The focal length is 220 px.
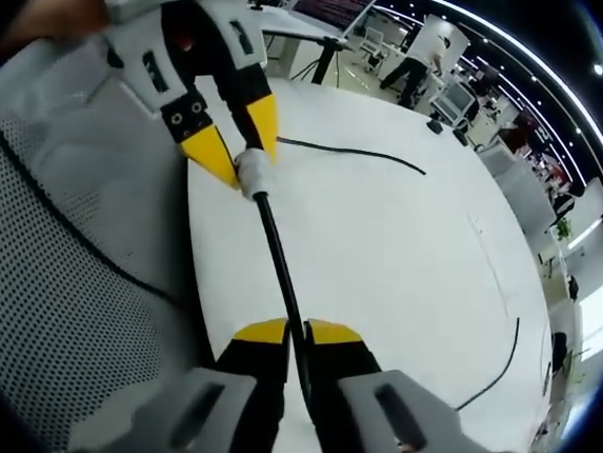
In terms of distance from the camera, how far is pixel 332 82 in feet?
8.067

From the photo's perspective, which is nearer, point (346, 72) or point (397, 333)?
point (397, 333)

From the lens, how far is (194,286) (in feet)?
0.665

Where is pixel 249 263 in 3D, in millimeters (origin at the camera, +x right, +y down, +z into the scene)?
(-53, 38, 221)

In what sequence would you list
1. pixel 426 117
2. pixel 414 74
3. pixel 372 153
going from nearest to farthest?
pixel 372 153
pixel 426 117
pixel 414 74

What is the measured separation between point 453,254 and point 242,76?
41.4cm

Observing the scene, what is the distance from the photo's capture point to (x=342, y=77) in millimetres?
2754

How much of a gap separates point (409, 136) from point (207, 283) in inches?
23.26

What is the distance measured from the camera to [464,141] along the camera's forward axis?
747 millimetres

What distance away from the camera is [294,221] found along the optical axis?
0.264 meters

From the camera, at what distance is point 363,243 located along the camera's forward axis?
11.07 inches

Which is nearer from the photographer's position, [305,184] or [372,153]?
[305,184]

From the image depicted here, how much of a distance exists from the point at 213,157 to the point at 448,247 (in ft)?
1.316

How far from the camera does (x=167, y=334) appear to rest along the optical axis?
5.99 inches

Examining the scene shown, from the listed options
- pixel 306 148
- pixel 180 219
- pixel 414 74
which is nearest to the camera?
pixel 180 219

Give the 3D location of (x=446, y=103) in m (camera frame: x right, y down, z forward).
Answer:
(1.802, -1.512, 2.012)

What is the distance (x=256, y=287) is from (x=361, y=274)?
0.125m

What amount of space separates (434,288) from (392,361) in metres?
0.137

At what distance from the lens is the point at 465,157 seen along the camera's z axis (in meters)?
0.664

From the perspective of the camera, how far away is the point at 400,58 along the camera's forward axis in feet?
9.241

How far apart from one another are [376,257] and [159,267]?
0.251m

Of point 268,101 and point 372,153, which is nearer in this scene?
point 268,101

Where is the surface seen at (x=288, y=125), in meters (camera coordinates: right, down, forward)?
(-0.022, -0.176, 0.361)
